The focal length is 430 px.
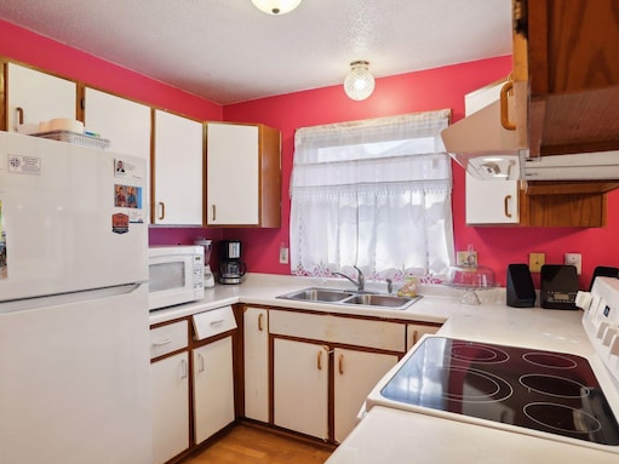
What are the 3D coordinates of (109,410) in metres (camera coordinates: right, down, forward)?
(-0.78, 0.69, 1.62)

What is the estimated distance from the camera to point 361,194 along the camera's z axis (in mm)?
3006

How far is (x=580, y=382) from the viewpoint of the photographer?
1257 millimetres

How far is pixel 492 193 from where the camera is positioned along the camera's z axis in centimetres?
240

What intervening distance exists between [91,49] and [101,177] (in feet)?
4.17

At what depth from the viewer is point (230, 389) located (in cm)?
267

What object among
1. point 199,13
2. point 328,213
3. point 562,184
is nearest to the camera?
point 562,184

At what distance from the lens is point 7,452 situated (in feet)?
4.22

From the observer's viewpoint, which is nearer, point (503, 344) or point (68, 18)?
point (503, 344)

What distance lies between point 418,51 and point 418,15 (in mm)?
448

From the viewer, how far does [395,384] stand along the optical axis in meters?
1.17

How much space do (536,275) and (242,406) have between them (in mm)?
1943

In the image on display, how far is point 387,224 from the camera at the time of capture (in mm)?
2942

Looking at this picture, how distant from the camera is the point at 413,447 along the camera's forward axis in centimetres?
85

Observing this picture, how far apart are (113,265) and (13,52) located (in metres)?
1.34

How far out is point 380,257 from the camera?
9.71 feet

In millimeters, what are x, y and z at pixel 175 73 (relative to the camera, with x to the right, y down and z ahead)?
(-896, -1055, 2813)

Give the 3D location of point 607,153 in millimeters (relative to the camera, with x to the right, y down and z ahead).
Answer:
(550, -146, 844)

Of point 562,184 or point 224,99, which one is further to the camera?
point 224,99

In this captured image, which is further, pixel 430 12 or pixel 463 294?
pixel 463 294

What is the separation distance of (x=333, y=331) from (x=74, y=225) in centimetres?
151

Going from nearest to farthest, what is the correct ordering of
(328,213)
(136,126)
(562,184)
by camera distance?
(562,184), (136,126), (328,213)

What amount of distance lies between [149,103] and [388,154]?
63.3 inches
